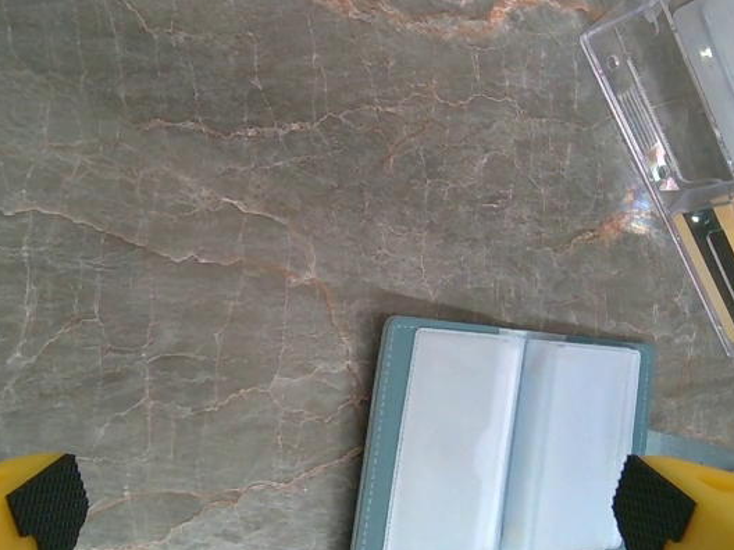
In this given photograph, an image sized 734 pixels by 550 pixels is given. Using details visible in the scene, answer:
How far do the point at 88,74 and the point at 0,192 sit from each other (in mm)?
44

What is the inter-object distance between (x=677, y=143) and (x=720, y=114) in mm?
26

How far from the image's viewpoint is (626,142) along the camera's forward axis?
27.0 cm

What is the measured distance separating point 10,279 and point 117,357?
3.8 cm

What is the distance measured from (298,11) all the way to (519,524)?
0.724ft

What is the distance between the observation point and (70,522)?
0.288 ft

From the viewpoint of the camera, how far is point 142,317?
0.559 ft

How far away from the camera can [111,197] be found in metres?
0.166

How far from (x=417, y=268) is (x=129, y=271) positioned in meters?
0.106

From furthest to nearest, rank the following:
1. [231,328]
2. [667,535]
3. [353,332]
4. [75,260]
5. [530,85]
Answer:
[530,85]
[353,332]
[231,328]
[75,260]
[667,535]

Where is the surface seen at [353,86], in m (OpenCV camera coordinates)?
(-0.005, -0.070, 0.203)

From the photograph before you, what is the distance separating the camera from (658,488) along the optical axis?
0.084m

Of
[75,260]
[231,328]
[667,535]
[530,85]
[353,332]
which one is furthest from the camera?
[530,85]

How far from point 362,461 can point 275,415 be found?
0.041 m

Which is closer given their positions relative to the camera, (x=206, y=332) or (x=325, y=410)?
(x=206, y=332)

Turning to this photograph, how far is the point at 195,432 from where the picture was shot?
179mm

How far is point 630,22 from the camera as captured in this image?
268 millimetres

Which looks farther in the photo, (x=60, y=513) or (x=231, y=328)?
(x=231, y=328)

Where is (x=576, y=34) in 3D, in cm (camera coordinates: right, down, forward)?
(9.6, -11.0, 25.4)

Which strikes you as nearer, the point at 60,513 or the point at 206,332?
the point at 60,513

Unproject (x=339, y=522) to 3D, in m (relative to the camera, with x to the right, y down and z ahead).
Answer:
(-0.010, 0.094, 0.205)

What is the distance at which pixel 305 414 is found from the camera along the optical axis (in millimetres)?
197

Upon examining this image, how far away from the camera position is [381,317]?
0.211 m
